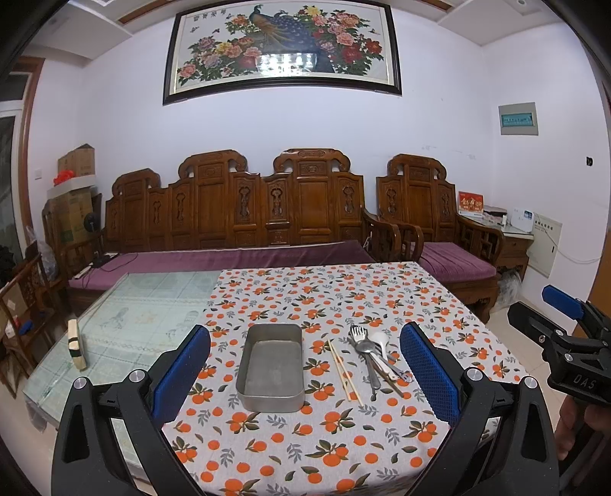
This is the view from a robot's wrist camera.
In this picture, how far from the camera is the armchair at (439, 229)? [m]
1.58 m.
Give me the range from the camera to the empty metal tray at (271, 366). [m]
0.47 m.
What's the depth of the spot at (307, 176) in this frame? [m]
1.51 m.
In this picture, how far from the camera is the carved wooden sofa at (244, 217)? [m]
1.53 m.
I want to know how far the carved wooden sofa at (244, 217) is from the armchair at (439, 229). [m]
1.44 m.
If I'm looking through this camera, how far away is the orange-print tablecloth at (324, 439)? [m]
0.31 m.
Between the spot at (378, 140) and the spot at (139, 316), how far is it? [m]
1.72 m.
Give the depth of the spot at (134, 176) relative to the camera. [m]
1.41 m.
